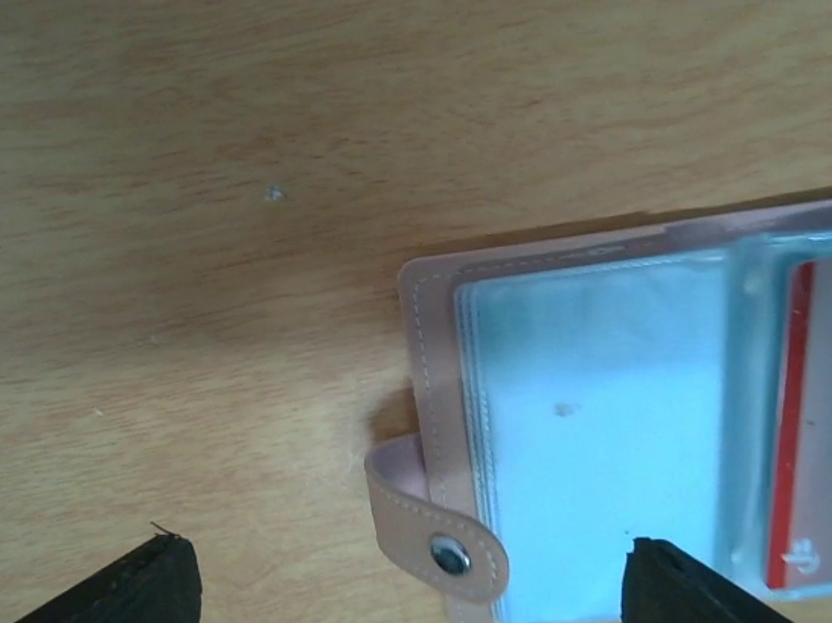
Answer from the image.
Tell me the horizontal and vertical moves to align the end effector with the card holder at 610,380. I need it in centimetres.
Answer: 4.6 cm right; 0.7 cm up
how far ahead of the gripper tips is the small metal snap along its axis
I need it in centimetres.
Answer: 1.8 cm
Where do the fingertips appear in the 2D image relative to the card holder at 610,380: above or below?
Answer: below
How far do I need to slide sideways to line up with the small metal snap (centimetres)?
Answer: 0.8 cm right
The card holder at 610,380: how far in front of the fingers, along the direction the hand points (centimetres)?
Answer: 5.4 cm
